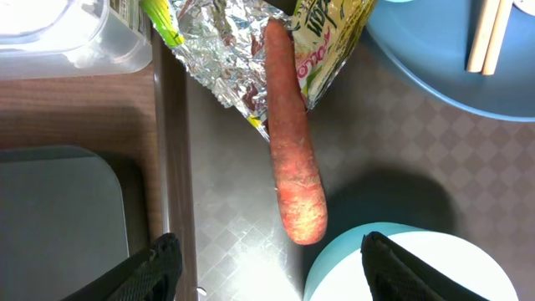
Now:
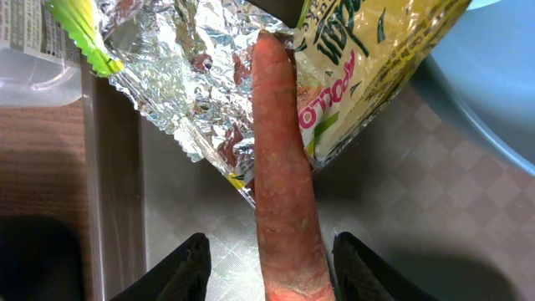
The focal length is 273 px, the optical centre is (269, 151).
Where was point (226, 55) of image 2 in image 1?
[246, 35]
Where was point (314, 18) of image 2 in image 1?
[304, 8]
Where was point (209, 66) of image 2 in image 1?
[234, 43]
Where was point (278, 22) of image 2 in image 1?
[280, 12]
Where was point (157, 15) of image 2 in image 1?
[202, 8]
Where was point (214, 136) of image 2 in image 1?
[239, 90]
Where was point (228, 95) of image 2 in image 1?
[247, 63]
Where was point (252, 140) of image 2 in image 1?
[264, 93]
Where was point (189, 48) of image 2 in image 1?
[221, 30]
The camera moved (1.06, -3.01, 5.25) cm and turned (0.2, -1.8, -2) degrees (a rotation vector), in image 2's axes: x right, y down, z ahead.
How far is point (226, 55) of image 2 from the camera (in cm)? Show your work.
Same point in image 1: (246, 35)
Lens distortion: small
Without the rotation = (246, 35) rotated by (-0.2, 1.8, 2) degrees = (259, 36)
Parallax in x = 259 - 226 = 33 px
Pixels from centre = 259 - 269 = -10 px
Depth = (focal length * move right - pixels from centre * move ahead) / parallax = (273 * 1.06 - (-10) * 5.25) / 33 = (289.38 - (-52.5)) / 33 = 341.88 / 33 = 10.4 cm
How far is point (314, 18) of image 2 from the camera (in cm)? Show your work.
Same point in image 1: (304, 8)
Lens distortion: small
Without the rotation = (304, 8) rotated by (-0.2, 1.8, 2) degrees = (318, 10)
Parallax in y = 10 - 18 = -8 px, too small to triangulate
Depth by eye: about 9.0 cm
